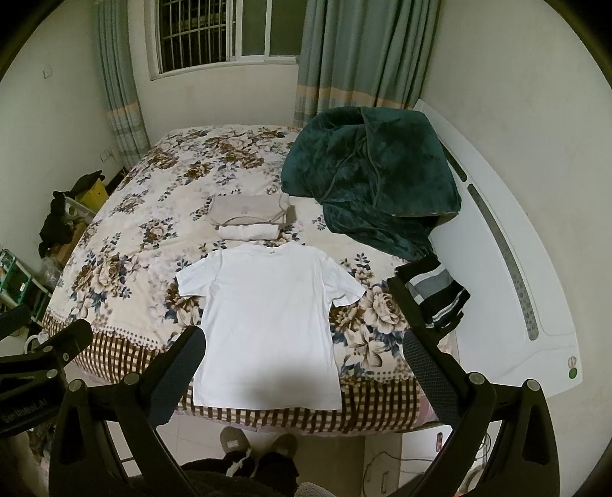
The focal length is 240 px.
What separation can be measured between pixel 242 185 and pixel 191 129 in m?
0.919

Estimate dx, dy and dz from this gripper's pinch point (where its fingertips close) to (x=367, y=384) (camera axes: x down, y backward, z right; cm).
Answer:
(32.5, -44.9, 18.4)

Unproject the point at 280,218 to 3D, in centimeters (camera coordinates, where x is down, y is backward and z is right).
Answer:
(-14.1, -83.3, -8.0)

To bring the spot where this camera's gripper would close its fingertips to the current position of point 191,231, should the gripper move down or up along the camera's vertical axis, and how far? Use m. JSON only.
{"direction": "up", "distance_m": 0.141}

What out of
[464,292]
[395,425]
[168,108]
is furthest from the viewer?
[168,108]

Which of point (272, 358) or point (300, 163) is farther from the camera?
point (300, 163)

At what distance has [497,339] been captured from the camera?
495 mm

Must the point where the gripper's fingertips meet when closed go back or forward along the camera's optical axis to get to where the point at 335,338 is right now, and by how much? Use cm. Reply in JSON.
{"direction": "forward", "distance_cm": 52.9}

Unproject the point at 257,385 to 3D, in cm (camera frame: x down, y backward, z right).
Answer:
(34.0, -55.2, -12.1)

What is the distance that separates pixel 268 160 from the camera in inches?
45.89

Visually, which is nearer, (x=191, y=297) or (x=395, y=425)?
(x=395, y=425)

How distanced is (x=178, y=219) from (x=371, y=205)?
0.821 m

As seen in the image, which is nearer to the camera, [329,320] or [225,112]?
[329,320]

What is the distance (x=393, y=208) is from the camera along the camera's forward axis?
88.9cm

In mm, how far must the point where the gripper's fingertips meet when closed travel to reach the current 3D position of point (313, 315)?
580

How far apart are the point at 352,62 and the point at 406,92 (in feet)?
1.381

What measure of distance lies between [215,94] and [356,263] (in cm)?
162.0

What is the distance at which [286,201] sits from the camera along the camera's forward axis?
0.854m

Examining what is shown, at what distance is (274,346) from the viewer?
24.52 inches

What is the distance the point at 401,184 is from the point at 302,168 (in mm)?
433

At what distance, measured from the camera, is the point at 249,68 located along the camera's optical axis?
1233 millimetres

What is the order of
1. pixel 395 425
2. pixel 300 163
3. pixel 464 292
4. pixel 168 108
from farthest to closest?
pixel 168 108 → pixel 300 163 → pixel 464 292 → pixel 395 425

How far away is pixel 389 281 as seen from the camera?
2.586 ft

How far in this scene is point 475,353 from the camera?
571mm

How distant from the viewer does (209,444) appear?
2.426 feet

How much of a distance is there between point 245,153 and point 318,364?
1123 mm

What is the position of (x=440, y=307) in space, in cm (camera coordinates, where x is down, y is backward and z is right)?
(16.8, -68.0, 46.3)
